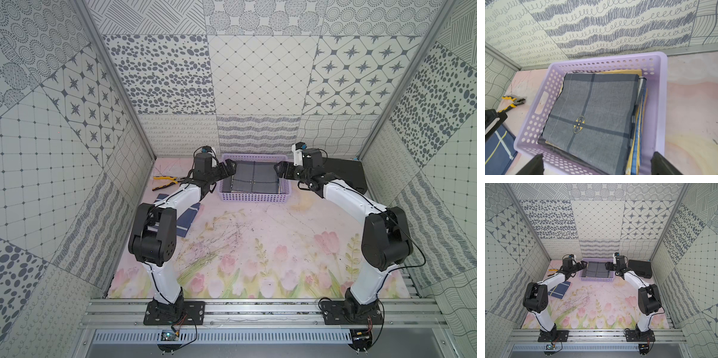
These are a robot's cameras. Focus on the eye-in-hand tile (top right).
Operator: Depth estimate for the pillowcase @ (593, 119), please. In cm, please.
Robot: 27.6 centimetres
